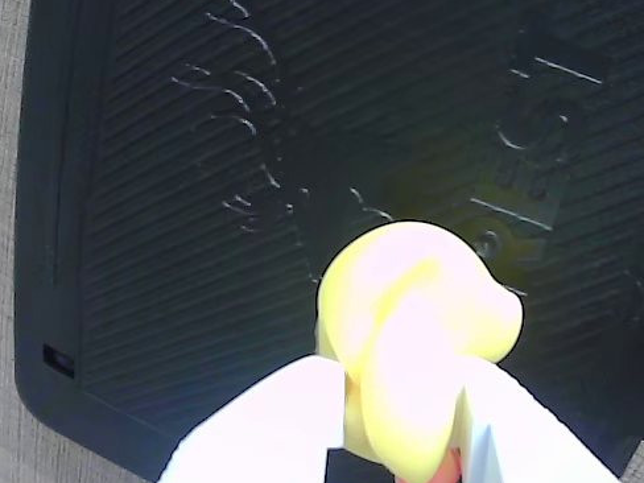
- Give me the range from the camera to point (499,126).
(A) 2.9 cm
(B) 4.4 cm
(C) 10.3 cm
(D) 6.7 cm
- C
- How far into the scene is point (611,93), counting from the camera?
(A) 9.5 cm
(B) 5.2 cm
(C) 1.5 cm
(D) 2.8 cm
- A
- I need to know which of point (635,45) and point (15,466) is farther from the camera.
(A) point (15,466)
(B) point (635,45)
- A
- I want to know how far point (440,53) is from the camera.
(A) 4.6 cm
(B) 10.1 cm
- B
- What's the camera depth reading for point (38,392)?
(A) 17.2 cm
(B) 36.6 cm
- A
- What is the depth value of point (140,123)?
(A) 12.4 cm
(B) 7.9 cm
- A
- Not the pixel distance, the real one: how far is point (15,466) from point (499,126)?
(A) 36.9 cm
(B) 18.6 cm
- B
